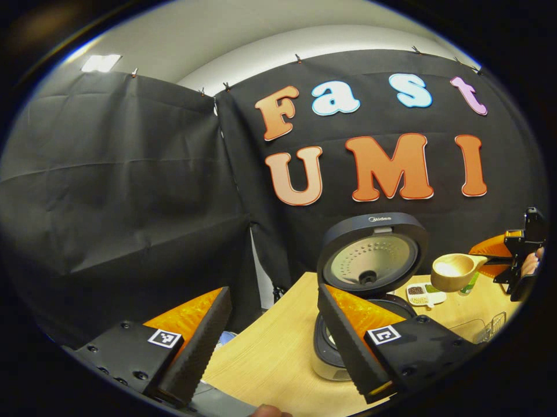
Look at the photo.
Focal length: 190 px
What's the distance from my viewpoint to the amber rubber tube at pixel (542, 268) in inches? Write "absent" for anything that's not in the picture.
absent
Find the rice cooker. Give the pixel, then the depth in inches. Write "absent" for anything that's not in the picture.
(372, 259), 13.1 inches
